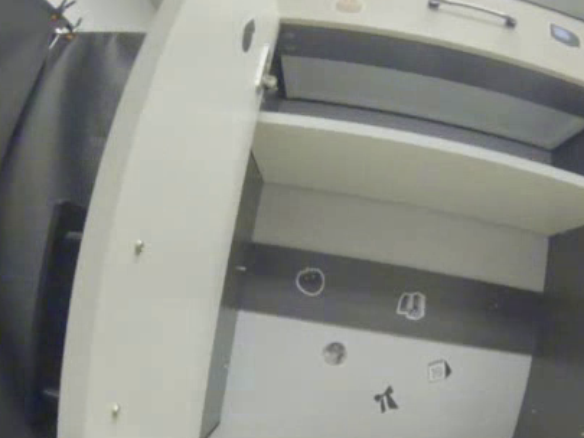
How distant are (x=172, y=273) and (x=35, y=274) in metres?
0.79

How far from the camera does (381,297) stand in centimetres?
74.2

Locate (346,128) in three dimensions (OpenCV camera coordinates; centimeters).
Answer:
(6.6, -12.6, 55.2)

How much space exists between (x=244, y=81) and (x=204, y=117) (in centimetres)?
12.3

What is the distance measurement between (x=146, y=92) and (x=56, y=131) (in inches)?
40.05

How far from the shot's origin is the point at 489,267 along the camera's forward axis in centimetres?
74.4

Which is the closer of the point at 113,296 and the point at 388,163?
the point at 113,296

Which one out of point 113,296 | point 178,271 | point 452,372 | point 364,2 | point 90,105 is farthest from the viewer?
point 90,105

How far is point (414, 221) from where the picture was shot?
2.543ft

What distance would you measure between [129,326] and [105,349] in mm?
29

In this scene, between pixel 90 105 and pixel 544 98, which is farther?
pixel 90 105

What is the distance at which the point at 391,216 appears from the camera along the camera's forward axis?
2.559 feet

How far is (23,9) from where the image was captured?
1.05 metres

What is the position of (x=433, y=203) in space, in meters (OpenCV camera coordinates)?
(0.235, -0.036, 0.750)

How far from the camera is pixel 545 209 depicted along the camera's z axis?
0.63 metres

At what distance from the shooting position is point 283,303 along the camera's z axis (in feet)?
2.46

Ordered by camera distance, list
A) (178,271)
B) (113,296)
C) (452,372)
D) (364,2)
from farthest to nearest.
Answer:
(452,372)
(364,2)
(178,271)
(113,296)

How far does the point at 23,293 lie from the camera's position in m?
0.90

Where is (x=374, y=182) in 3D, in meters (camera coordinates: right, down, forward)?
(0.126, -0.068, 0.708)

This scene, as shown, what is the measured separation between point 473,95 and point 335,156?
0.885 feet

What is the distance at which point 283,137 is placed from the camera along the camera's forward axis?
1.948 ft

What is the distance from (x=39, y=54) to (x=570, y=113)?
1329 millimetres

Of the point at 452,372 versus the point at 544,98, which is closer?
the point at 544,98
